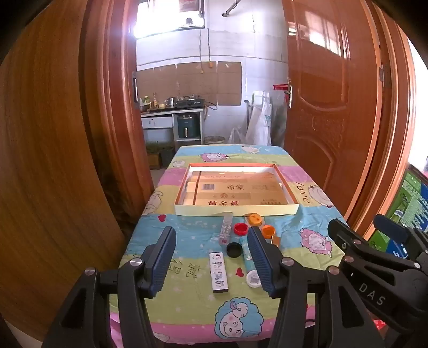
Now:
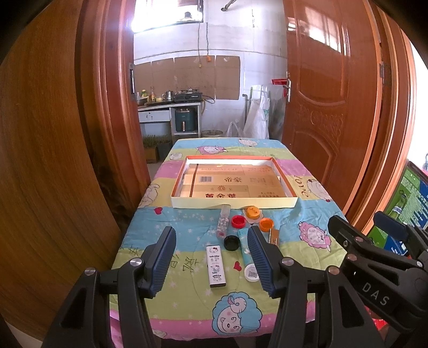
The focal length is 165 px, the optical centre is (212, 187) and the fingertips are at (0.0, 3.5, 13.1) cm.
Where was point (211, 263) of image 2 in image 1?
[213, 270]
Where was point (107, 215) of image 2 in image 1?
[111, 222]
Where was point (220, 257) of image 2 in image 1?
[222, 264]
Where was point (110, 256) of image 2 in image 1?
[114, 261]
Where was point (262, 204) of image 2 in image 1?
[264, 211]
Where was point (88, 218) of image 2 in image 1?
[93, 226]
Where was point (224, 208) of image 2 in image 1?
[226, 215]
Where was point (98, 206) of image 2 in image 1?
[102, 213]
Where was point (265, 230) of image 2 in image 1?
[267, 237]
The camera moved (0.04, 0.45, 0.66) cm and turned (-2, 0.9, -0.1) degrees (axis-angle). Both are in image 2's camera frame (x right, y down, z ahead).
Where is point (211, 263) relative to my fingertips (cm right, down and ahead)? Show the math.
In image 1: (213, 270)
Lens distortion: small
Corrected for the turn = (213, 270) rotated by (2, -0.9, 0.1) degrees = (210, 263)
Disparity in x = 210 − 211 = -1 px, too small to triangulate
Depth ≈ 25.0 cm
Right of the camera ≈ -0.3 cm
Down from the camera ≈ 12.6 cm
Offset = (right, down, depth) − fingertips = (-0.3, 12.6, 25.0) − (0.0, 3.5, 13.1) = (-0.3, 9.1, 11.9) cm
Between the fingers? no
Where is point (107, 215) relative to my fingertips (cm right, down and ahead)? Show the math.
In image 1: (111, 222)
Lens distortion: too large to triangulate
Depth ≈ 27.1 cm
Right of the camera ≈ -20.6 cm
Down from the camera ≈ 5.5 cm
Offset = (right, down, depth) − fingertips = (-20.6, 5.5, 27.1) − (0.0, 3.5, 13.1) = (-20.6, 2.0, 14.0) cm
Between the fingers? no
